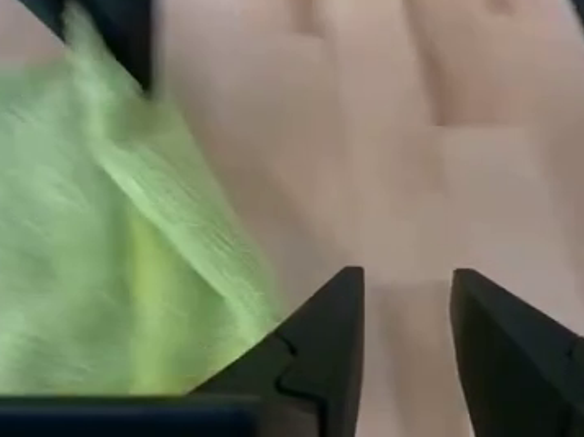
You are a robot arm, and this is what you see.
Does reaching the green cloth at pixel column 54, row 274 mean moving the hand left or right?

Going by the photo, left.

If we only count the gripper's forward direction, how far is the green cloth at pixel column 54, row 274 from the fingertips? Round it.

2 inches more.

